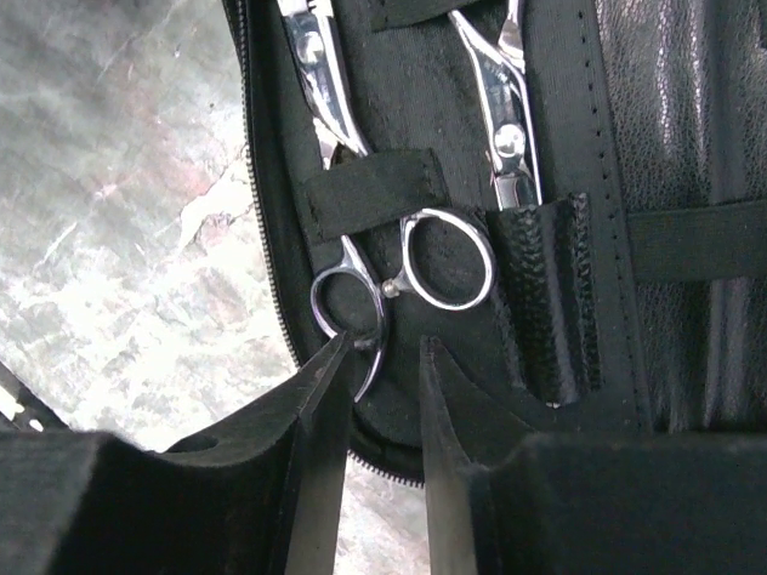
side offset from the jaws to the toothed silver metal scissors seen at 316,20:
left 1.8 cm
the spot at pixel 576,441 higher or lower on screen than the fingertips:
lower
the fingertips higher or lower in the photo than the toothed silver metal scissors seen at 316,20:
lower
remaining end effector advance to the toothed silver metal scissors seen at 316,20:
5.6 cm
